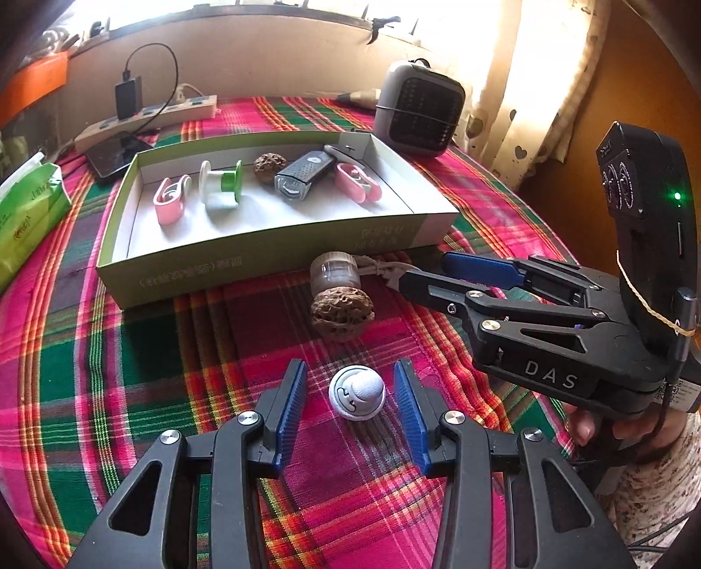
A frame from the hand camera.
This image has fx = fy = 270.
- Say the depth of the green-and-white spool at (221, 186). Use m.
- ~0.171 meters
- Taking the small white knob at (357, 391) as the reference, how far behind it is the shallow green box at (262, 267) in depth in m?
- ~0.034 meters
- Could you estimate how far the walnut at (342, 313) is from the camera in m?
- ~0.126 meters
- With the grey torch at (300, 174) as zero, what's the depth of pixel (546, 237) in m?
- ~0.125 meters
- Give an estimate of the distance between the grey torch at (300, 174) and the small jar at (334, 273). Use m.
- ~0.102 meters
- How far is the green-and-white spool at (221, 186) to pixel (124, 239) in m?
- ~0.081 meters
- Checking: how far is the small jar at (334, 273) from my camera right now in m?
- ~0.139 meters
